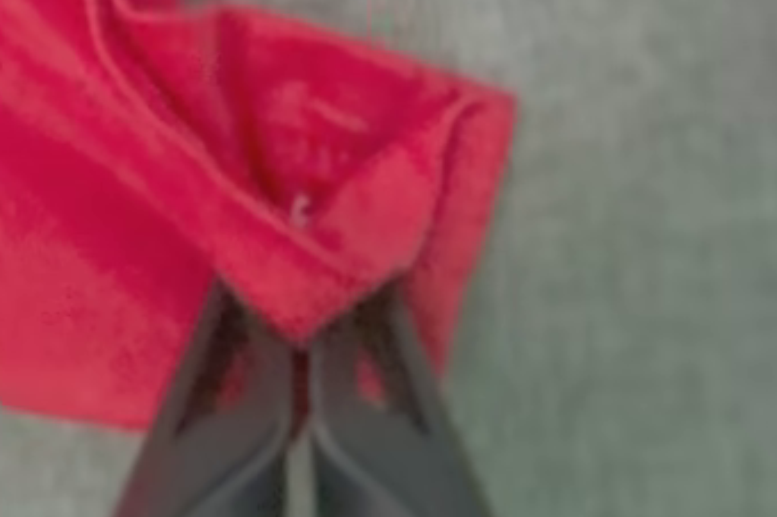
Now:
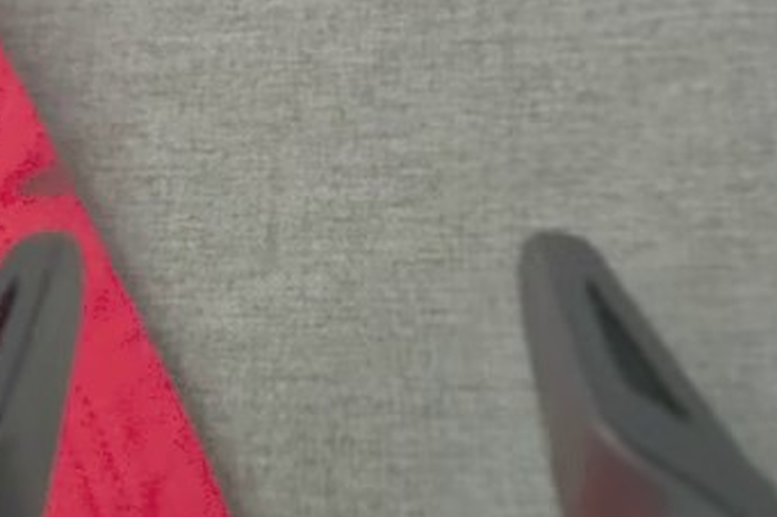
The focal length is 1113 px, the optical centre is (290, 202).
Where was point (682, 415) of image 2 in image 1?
on the gripper
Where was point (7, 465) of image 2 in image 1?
on the gripper
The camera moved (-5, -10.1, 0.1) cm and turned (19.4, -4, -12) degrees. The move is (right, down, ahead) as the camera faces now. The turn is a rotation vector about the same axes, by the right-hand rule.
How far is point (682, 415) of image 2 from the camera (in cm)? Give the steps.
Match in image 1: it moves with the camera, so can't triangulate
Depth ≈ 8.6 cm
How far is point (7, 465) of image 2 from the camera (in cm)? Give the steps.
Match in image 1: it moves with the camera, so can't triangulate
Depth ≈ 8.1 cm
